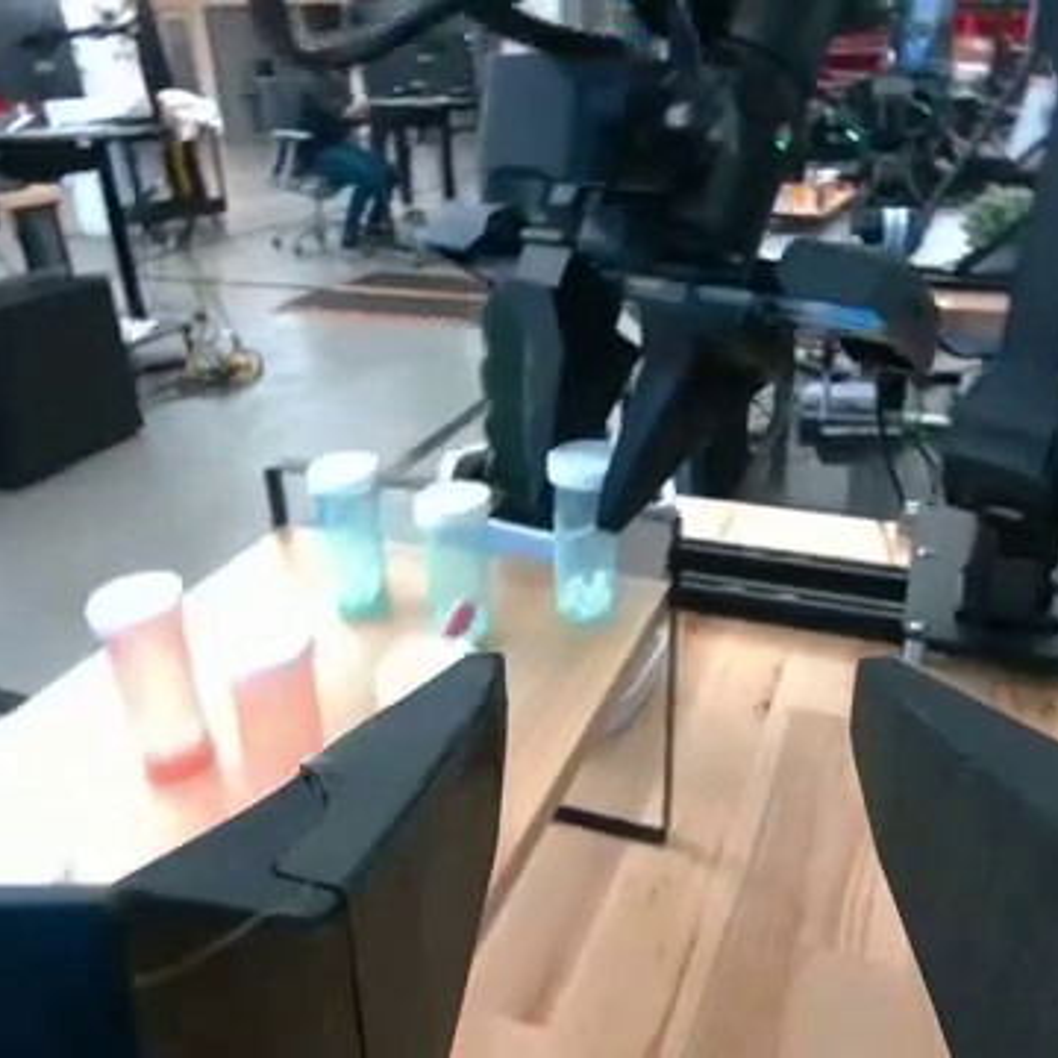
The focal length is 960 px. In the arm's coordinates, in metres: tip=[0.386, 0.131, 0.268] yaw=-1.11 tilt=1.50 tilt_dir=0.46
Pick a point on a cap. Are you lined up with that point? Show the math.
Cap: pixel (342, 474)
Where the gripper would land if lowered vertically: below the picture
Error right in the picture ≈ -0.117 m
Error up in the picture ≈ 0.255 m
Picture right, in the arm's axes = (cos(yaw), sin(yaw)) = (cos(-1.11), sin(-1.11)) = (0.445, -0.896)
Picture up, in the arm's axes = (-sin(yaw), cos(yaw)) = (0.896, 0.445)
Move = error right × picture right + error up × picture up = -0.117 × (0.445, -0.896) + 0.255 × (0.896, 0.445) = (0.176, 0.218) m
Target = tip + move = (0.386, 0.131) + (0.176, 0.218) = (0.562, 0.349) m
Distance to move = √(0.176² + 0.218²) = 0.280 m
Lined up (within 0.02 m)? 0.280 ≥ 0.02, so no
